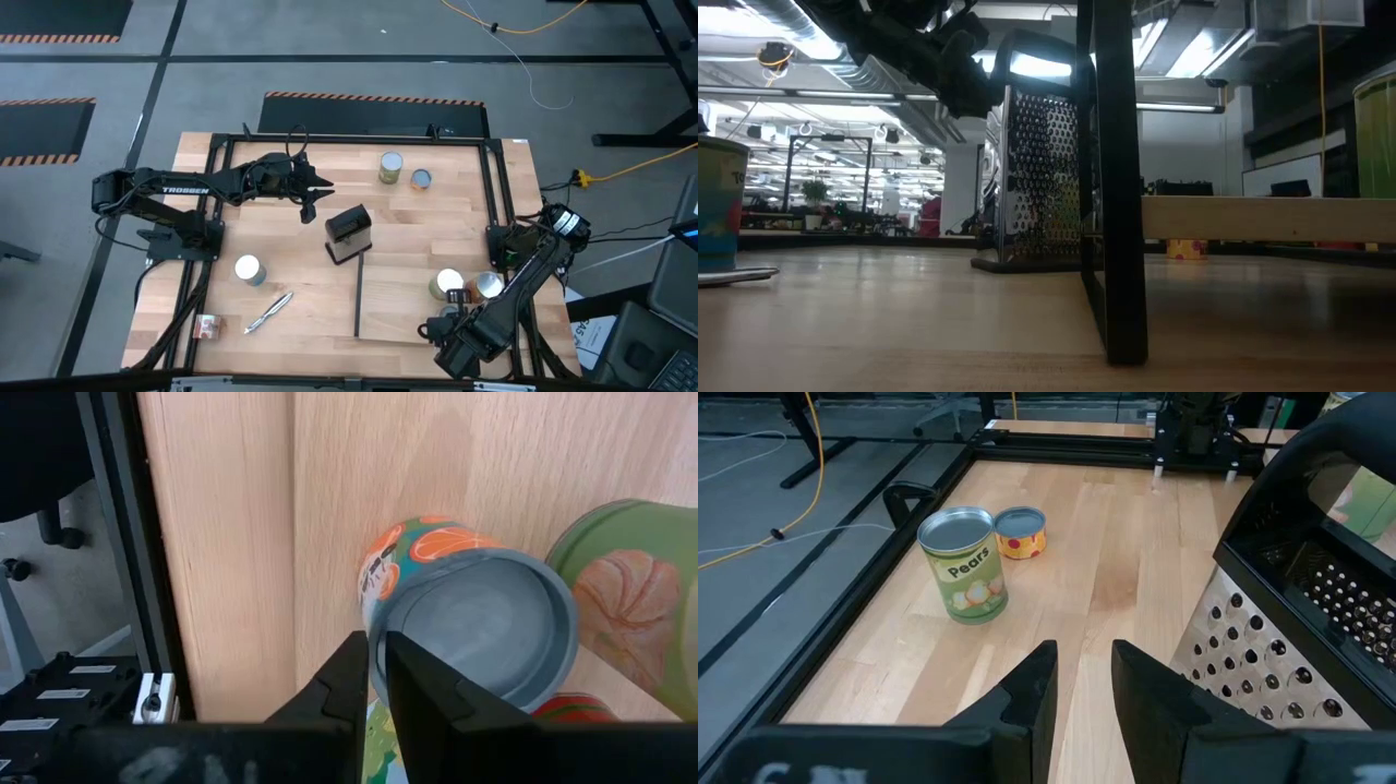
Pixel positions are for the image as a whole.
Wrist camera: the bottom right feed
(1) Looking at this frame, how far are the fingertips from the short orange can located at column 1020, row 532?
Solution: 314 millimeters.
